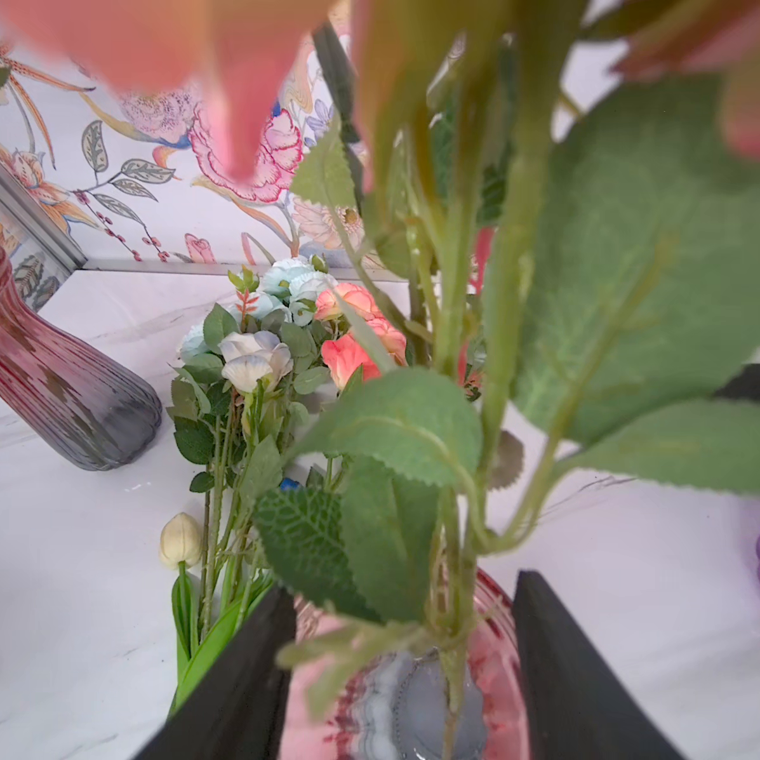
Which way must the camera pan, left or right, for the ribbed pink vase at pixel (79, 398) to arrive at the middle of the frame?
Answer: Left
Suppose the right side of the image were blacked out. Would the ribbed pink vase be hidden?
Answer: No
